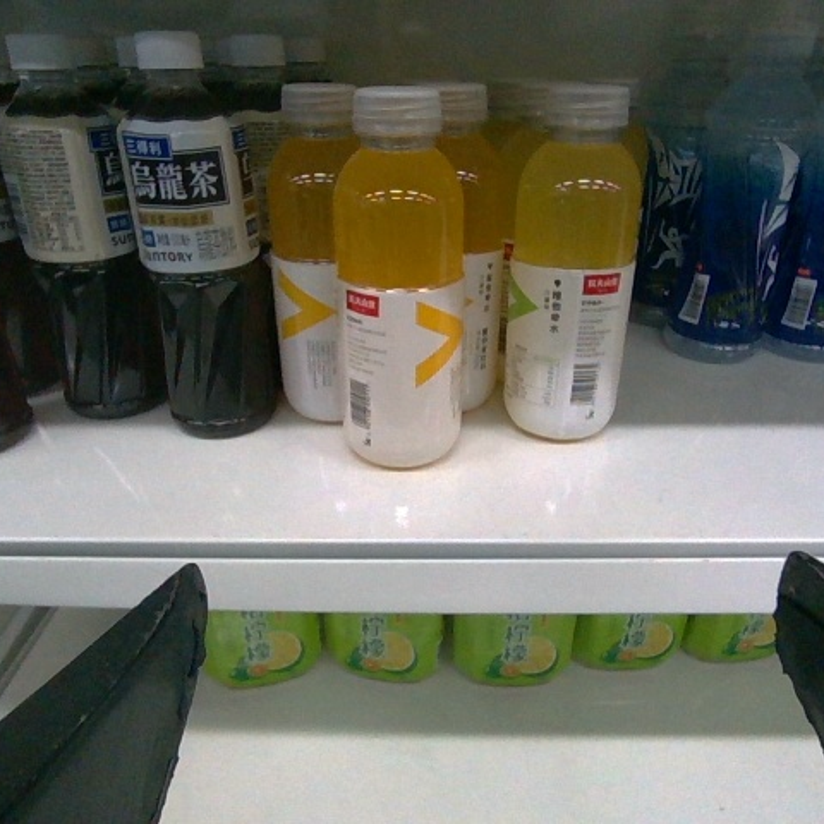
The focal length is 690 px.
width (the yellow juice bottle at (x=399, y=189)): 5.9 cm
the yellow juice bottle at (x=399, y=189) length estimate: 18.2 cm
